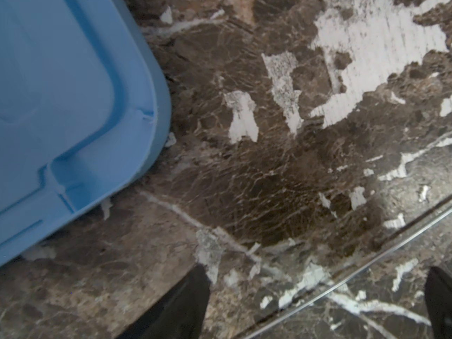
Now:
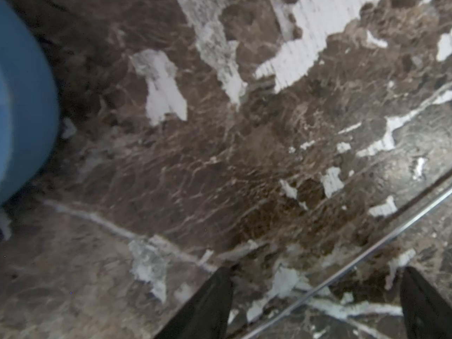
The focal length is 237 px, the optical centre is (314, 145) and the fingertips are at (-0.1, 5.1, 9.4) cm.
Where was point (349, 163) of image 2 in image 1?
[371, 184]
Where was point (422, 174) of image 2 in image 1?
[426, 198]
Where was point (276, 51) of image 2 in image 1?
[326, 99]
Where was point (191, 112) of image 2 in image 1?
[261, 136]
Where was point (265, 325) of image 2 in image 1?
[292, 312]
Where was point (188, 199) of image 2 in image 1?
[248, 201]
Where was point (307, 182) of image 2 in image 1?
[339, 196]
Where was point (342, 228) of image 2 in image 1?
[362, 235]
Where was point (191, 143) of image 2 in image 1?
[257, 158]
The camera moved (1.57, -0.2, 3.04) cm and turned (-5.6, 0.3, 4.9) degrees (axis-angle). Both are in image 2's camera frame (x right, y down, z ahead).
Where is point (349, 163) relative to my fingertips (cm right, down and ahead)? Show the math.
Same point in image 1: (371, 184)
Lens distortion: small
With the camera's turn undone = (371, 184) rotated by (5.6, -0.3, -4.9) degrees = (371, 156)
Parallax in x = 371 - 349 = 22 px
Pixels from centre = 371 - 314 = 57 px
Depth = (focal length * move right - pixels from centre * move ahead) / parallax = (237 * 1.57 - 57 * 3.04) / 22 = (372.09 - 173.28) / 22 = 198.81 / 22 = 9.0 cm
Right of the camera = (x - centre x) * depth / focal length = (349 - 314) * 9.0 / 237 = 1.3 cm
Down from the camera = (y - centre y) * depth / focal length = (163 - 145) * 9.0 / 237 = 0.7 cm
From the fingertips = (right, down, depth) - fingertips = (1.3, 0.7, 9.0) - (-0.1, 5.1, 9.4) = (1.4, -4.4, -0.4) cm
Would the fingertips close on that exact spot? no
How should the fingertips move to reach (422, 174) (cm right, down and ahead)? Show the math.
Same point in image 1: (426, 198)
Lens distortion: small
With the camera's turn undone = (426, 198) rotated by (5.6, -0.3, -4.9) degrees = (426, 165)
Parallax in y = 165 - 174 = -9 px, too small to triangulate
Estimated depth: about 9.0 cm
Right of the camera = (x - centre x) * depth / focal length = (422 - 314) * 9.0 / 237 = 4.1 cm
Down from the camera = (y - centre y) * depth / focal length = (174 - 145) * 9.0 / 237 = 1.1 cm
From the fingertips = (right, down, depth) - fingertips = (4.1, 1.1, 9.0) - (-0.1, 5.1, 9.4) = (4.2, -4.0, -0.4) cm
Would the fingertips close on that exact spot? no
